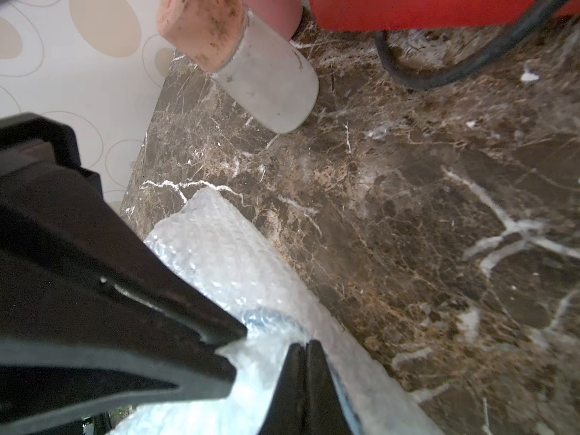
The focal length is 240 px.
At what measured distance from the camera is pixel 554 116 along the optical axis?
10.9 cm

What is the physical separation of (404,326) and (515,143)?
0.107 m

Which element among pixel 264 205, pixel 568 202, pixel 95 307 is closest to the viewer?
pixel 95 307

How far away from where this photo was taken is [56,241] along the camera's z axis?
71 millimetres

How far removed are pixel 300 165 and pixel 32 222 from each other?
16.7cm

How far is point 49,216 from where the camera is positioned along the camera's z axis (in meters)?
0.071

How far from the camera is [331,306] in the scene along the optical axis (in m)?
0.165

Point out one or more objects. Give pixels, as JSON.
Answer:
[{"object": "wrap", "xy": [222, 256]}]

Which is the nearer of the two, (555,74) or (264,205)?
(555,74)

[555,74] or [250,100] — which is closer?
[555,74]

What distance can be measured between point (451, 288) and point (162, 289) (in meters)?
0.132

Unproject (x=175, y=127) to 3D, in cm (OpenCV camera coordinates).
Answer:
(-18.7, -13.8, 41.0)

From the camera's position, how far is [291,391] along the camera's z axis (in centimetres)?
6.9

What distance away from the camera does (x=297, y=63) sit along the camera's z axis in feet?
0.624

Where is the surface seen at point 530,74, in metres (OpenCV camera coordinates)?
(0.125, -0.069, 0.118)

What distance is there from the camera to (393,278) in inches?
5.62

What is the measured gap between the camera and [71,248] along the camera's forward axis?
0.072m

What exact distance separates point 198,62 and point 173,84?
35.2 cm
